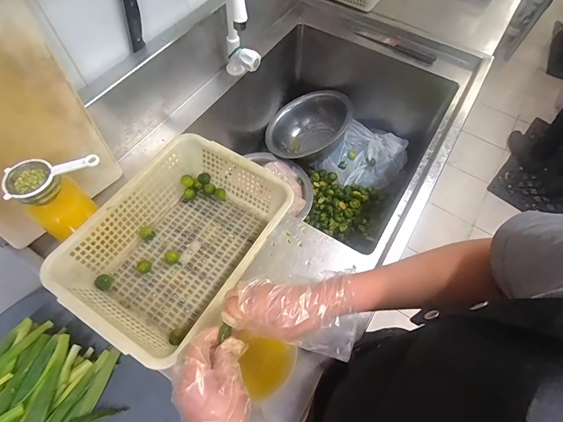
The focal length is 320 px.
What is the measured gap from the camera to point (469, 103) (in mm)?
845

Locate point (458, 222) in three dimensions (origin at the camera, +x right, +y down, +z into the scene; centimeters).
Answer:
(90.4, 5.7, 166.0)

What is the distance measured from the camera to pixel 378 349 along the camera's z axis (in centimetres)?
34.4

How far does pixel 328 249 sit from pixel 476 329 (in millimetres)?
393

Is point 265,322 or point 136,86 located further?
point 136,86

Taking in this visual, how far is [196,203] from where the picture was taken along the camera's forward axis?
66.7 centimetres

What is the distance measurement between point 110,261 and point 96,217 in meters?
0.095

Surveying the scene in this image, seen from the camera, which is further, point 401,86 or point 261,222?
point 401,86

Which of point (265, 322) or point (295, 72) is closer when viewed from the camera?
point (265, 322)

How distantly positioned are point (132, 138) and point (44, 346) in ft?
1.454

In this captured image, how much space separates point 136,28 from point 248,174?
0.368 m

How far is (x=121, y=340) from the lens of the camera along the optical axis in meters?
0.436

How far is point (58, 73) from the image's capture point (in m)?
0.526

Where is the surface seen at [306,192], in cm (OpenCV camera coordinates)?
(8.0, -5.7, 101.9)

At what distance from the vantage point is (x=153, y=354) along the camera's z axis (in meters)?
0.444

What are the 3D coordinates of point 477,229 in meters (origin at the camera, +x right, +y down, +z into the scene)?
(1.006, 0.097, 1.668)

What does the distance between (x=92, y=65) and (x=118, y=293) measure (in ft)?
1.418

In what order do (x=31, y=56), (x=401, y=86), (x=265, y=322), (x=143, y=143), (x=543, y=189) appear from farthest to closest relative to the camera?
(x=543, y=189) → (x=401, y=86) → (x=143, y=143) → (x=31, y=56) → (x=265, y=322)

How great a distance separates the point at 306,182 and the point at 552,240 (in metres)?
0.782

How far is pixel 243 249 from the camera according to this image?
0.617 meters

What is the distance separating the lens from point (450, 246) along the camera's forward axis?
0.399 m

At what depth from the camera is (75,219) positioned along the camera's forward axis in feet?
1.878

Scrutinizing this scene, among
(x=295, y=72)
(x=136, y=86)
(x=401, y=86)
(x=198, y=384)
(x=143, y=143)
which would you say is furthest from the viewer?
(x=295, y=72)
